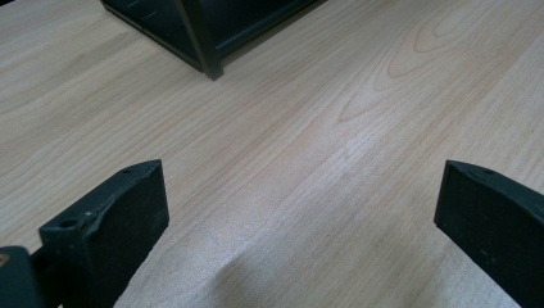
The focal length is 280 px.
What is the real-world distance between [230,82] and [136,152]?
0.260ft

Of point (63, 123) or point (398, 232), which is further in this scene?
point (63, 123)

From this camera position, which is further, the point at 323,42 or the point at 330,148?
the point at 323,42

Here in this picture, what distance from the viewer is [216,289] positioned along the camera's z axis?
11.6cm

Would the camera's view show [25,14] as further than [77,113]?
Yes

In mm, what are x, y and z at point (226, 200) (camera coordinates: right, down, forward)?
(-23, 23, 142)

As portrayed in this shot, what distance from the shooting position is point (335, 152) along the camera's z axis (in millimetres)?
150

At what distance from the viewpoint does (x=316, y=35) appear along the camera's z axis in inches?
8.80

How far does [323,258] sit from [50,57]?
1.040 feet

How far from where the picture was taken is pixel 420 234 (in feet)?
0.384

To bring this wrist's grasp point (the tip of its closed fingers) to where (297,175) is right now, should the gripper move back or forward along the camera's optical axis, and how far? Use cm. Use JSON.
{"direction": "forward", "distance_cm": 3.1}

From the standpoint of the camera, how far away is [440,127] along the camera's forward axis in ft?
0.490

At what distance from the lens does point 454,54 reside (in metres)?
0.184

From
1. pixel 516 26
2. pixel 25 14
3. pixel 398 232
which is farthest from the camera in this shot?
pixel 25 14

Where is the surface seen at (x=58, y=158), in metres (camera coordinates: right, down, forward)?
(-0.139, 0.003, 0.179)

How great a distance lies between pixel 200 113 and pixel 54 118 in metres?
0.118

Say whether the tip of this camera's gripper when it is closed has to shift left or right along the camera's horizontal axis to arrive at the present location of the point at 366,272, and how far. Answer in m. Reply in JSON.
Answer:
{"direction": "right", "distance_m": 0.028}

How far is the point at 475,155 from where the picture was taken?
136 millimetres

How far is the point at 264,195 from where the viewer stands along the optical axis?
140 mm

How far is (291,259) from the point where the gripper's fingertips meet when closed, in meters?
0.038

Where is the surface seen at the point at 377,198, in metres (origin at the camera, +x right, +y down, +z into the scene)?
(0.049, 0.020, 0.130)

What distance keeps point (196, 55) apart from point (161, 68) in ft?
0.132

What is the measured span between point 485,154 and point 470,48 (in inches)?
3.63

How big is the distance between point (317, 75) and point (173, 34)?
129mm

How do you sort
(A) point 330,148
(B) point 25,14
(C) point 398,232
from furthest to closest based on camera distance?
(B) point 25,14, (A) point 330,148, (C) point 398,232

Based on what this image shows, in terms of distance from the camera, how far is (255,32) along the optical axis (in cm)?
21.6

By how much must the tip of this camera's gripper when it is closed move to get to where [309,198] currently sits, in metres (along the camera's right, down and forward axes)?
(0.009, 0.014, 0.022)
